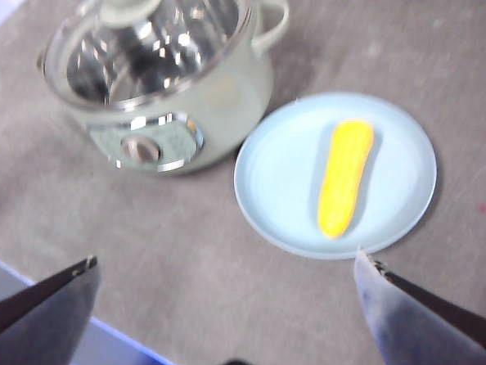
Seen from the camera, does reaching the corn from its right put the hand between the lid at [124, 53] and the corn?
no
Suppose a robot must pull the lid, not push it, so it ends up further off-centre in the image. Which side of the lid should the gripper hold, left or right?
left
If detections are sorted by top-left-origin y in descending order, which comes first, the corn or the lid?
the corn
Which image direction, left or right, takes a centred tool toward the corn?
right
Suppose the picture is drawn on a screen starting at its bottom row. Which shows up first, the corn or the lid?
the corn
